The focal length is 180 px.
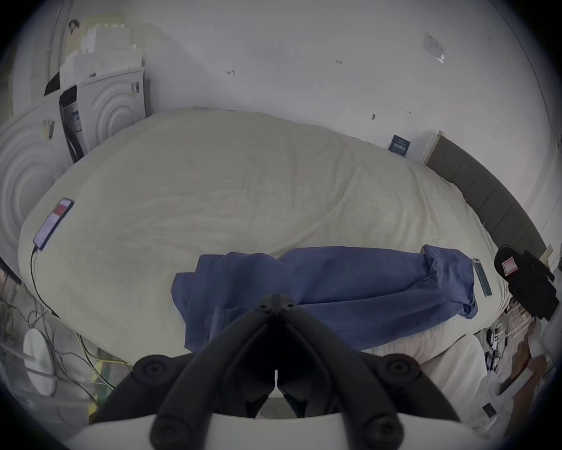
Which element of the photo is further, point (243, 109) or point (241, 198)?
point (243, 109)

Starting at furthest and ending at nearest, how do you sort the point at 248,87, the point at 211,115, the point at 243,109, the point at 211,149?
1. the point at 243,109
2. the point at 248,87
3. the point at 211,115
4. the point at 211,149

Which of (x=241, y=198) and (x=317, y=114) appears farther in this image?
(x=317, y=114)

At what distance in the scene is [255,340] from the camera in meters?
0.066

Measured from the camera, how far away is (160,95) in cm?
84.3

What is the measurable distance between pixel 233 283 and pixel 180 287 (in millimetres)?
74

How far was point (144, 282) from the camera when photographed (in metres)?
0.203

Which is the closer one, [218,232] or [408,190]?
[218,232]

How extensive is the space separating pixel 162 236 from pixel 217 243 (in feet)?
0.330

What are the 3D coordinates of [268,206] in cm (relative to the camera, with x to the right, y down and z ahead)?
(-2.5, -3.8, 35.8)

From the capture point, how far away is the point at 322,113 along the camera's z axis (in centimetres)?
100.3

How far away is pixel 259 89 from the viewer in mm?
897

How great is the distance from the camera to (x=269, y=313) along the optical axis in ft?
0.264

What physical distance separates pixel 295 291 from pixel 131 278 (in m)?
0.245

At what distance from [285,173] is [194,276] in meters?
0.345

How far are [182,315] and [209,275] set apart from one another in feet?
0.214

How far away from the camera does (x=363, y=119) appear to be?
101.1 cm

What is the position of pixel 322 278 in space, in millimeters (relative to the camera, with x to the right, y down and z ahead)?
(62, 80, 253)

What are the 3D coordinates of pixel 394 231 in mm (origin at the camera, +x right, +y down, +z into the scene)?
(285, 16, 393)

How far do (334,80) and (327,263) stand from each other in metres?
1.143

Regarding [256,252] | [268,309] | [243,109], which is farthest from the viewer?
[243,109]

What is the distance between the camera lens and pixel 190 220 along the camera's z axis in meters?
0.295

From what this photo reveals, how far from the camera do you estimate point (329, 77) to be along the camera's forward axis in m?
0.830
